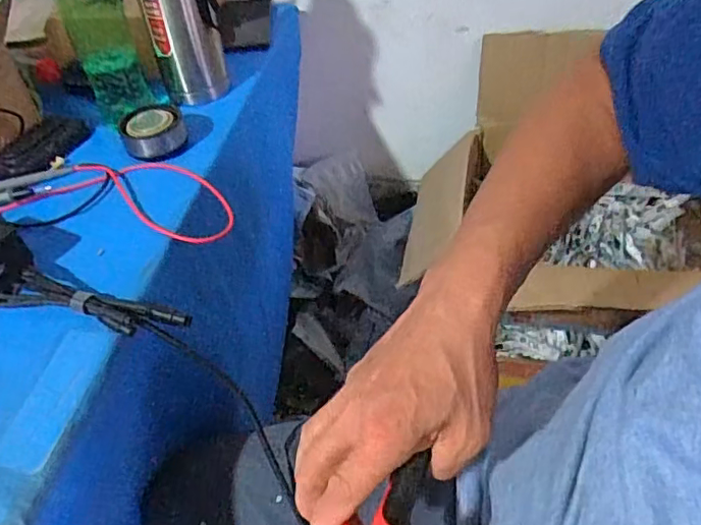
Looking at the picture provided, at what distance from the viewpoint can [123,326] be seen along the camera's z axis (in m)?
0.446

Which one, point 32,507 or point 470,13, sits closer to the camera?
point 32,507

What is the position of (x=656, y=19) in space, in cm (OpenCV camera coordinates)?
(17.3, -13.7, 32.8)

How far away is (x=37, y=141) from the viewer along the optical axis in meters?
0.642

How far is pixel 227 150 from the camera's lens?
0.812 m

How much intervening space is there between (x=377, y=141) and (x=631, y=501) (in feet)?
2.951

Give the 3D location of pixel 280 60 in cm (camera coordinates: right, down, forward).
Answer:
(-11.7, -33.8, 97.1)

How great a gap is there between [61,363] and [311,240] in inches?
24.32

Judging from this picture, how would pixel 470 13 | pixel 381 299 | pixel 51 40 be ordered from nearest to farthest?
pixel 51 40, pixel 470 13, pixel 381 299

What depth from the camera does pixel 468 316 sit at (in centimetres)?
31.5

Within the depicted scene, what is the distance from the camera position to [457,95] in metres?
1.053

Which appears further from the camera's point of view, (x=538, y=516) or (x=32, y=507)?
(x=32, y=507)

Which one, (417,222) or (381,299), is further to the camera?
(381,299)

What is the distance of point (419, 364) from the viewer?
1.016 ft

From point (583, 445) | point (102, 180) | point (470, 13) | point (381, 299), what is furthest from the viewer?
point (381, 299)

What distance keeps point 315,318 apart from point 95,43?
2.011 ft

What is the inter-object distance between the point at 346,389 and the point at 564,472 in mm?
128

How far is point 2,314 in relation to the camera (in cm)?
47.6

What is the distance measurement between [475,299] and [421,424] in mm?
73

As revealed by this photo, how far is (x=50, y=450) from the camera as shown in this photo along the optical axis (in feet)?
1.277

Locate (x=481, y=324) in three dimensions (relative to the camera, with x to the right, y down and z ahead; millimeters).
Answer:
(71, 34, 316)

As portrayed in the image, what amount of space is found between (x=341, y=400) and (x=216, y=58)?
0.499 metres

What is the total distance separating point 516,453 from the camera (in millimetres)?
383
